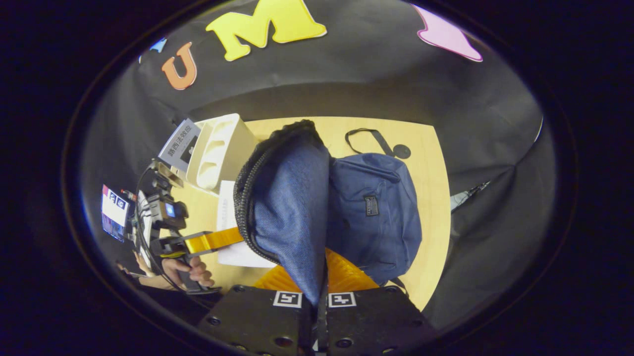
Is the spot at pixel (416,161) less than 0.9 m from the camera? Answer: yes
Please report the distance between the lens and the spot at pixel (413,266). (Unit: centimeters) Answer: 32.1 cm
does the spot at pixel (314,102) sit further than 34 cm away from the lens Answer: yes
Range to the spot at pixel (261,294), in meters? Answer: 0.066 m
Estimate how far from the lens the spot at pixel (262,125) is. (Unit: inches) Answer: 24.9 in
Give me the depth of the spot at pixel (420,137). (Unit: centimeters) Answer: 43.3 cm
